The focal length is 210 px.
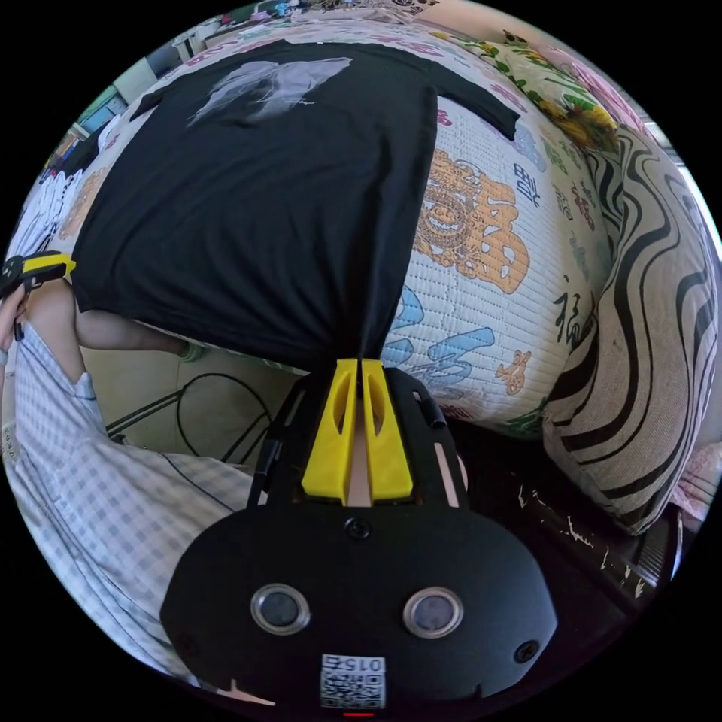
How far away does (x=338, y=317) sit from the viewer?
0.506 feet

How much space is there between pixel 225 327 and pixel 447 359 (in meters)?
0.193

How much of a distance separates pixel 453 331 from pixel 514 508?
24.0 centimetres

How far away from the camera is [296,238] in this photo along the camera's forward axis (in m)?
0.139

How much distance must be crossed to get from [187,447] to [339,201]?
884mm

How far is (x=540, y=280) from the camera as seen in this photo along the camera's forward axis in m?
0.176

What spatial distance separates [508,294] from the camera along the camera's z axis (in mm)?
171

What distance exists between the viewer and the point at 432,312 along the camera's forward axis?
160mm

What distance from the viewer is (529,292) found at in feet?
0.575

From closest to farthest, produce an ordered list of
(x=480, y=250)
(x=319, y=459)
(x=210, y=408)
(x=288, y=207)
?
1. (x=319, y=459)
2. (x=288, y=207)
3. (x=480, y=250)
4. (x=210, y=408)

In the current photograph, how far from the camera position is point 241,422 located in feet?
2.013

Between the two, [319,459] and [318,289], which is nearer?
[319,459]

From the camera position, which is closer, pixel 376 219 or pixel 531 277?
pixel 376 219

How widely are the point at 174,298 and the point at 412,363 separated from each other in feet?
0.720

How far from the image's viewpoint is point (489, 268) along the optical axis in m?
0.165

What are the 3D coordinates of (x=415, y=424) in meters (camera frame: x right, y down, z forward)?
(0.022, 0.023, 0.078)

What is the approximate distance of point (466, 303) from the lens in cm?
16.3

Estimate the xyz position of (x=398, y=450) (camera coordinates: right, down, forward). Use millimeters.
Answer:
(14, 30, 69)

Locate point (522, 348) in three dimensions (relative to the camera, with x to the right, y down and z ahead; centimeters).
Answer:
(17.0, -1.7, 18.2)

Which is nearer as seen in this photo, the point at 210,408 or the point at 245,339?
the point at 245,339

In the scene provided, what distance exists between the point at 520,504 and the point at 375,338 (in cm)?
27.8

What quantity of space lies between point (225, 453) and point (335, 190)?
0.802 meters

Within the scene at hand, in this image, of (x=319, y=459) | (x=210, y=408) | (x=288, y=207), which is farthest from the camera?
(x=210, y=408)
